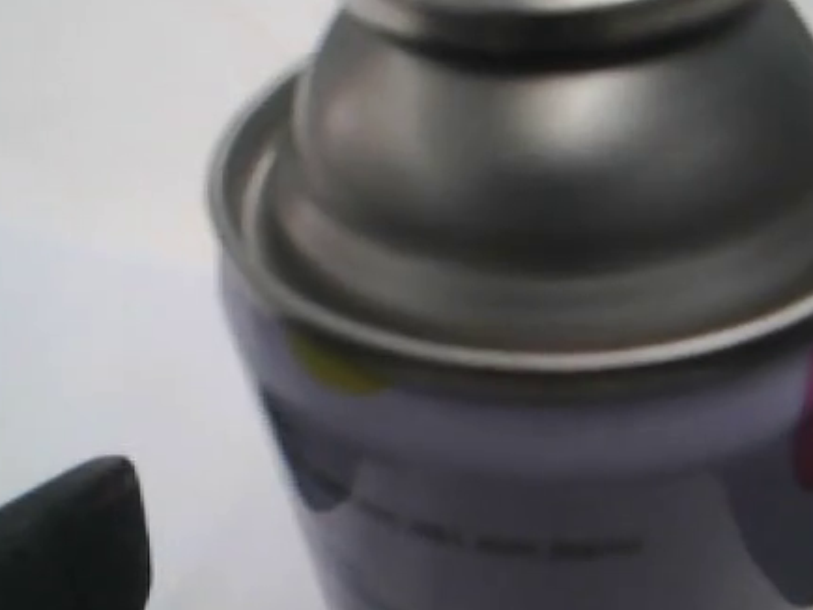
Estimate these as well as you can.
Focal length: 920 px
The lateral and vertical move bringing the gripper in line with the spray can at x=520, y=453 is 0.1 cm left and 4.4 cm up.
